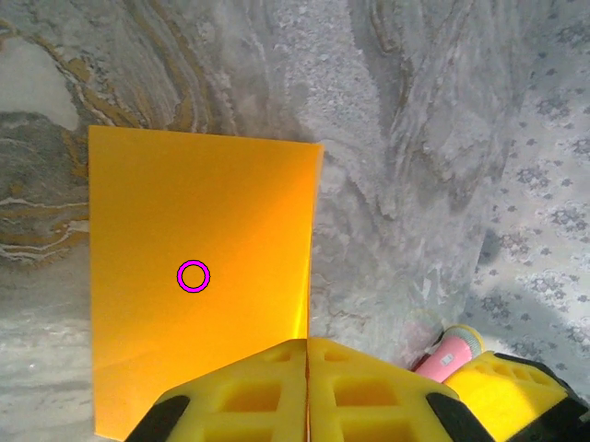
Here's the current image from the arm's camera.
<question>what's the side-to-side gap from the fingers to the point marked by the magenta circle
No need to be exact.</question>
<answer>Left: 4cm</answer>
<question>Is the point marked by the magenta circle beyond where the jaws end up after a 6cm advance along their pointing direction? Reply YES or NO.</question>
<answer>NO</answer>
